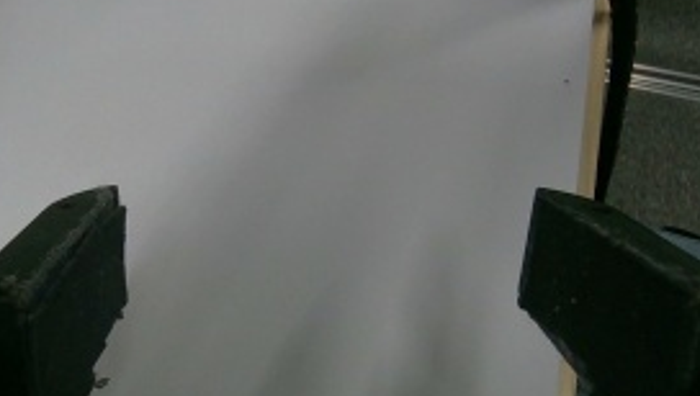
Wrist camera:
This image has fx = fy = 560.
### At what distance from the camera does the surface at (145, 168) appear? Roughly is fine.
19 cm

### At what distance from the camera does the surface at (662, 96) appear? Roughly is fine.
109 cm

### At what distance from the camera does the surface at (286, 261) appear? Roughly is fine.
17 cm

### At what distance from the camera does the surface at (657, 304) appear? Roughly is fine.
8 cm

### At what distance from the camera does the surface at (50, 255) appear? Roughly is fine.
7 cm

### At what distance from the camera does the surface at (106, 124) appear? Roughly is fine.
20 cm

